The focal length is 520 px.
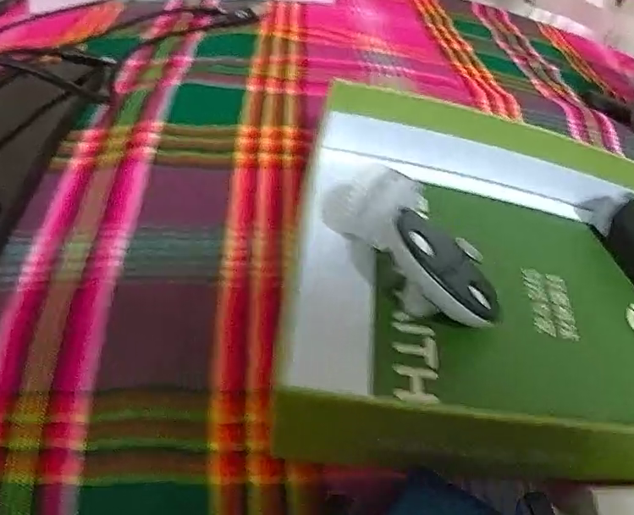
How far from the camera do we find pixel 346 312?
165 mm

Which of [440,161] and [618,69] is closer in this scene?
[440,161]

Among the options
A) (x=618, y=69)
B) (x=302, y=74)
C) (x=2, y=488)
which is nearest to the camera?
(x=2, y=488)

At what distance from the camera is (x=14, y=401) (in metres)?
0.132

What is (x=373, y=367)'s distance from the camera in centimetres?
15.1

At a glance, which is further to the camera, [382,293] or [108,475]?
[382,293]

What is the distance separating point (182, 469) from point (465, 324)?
3.64 inches

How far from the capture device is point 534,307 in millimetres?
178

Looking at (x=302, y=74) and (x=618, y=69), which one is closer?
(x=302, y=74)

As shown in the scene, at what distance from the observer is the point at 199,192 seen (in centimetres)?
20.1

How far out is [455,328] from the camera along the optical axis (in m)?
0.166

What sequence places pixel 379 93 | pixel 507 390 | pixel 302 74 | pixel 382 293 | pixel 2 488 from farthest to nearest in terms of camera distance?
pixel 302 74 > pixel 379 93 > pixel 382 293 > pixel 507 390 > pixel 2 488

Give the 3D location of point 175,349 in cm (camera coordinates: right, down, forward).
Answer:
(-4.3, 2.5, 15.0)

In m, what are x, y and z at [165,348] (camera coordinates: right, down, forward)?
(-0.046, 0.025, 0.150)

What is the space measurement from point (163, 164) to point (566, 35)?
1.543ft

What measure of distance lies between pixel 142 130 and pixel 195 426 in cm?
14.8

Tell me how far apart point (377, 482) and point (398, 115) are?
14.7 centimetres

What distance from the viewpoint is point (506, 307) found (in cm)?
17.6

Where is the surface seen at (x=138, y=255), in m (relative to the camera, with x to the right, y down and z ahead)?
(-0.062, -0.003, 0.175)

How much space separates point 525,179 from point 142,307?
17.0 centimetres

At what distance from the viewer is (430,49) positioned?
0.352 meters

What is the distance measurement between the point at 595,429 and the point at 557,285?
0.093 meters

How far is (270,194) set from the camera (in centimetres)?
20.5
